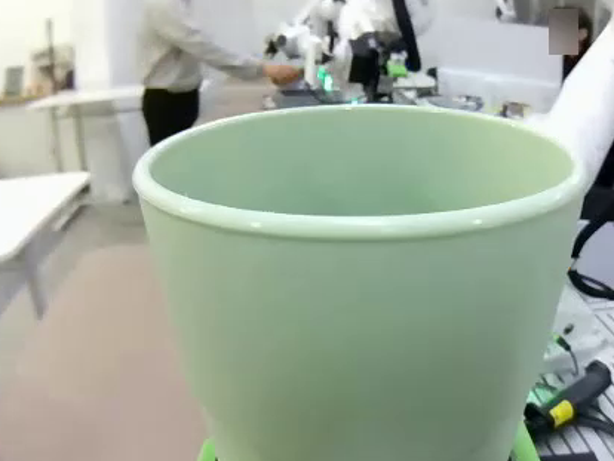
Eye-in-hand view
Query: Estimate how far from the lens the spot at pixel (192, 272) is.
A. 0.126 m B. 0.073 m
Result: B. 0.073 m
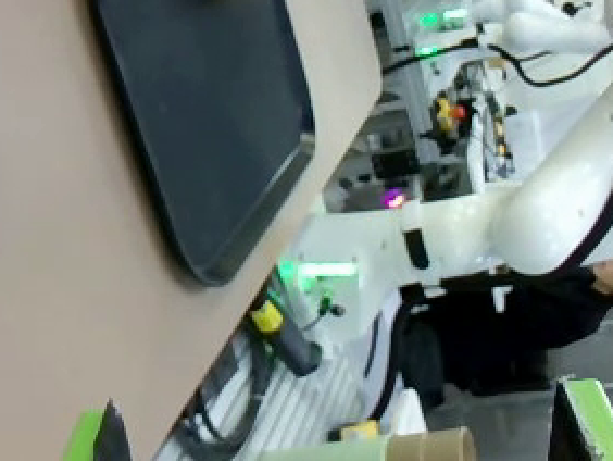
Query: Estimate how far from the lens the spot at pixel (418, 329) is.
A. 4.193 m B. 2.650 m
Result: B. 2.650 m
